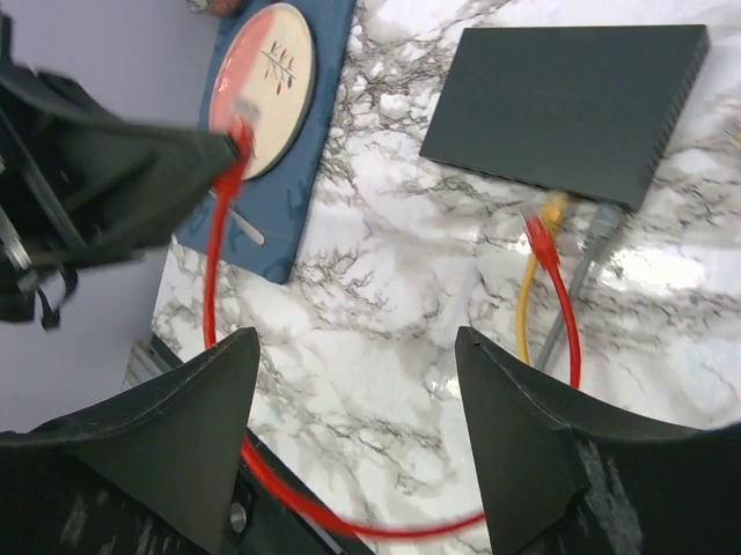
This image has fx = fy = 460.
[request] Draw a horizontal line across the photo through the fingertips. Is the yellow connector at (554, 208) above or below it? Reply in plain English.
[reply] In the photo, the yellow connector at (554, 208) is above the fingertips.
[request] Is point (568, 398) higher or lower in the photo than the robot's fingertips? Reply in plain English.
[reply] In the photo, point (568, 398) appears lower than the robot's fingertips.
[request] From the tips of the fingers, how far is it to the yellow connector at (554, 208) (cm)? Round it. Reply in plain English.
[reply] From the end effector fingertips to the yellow connector at (554, 208) it is 19 cm.
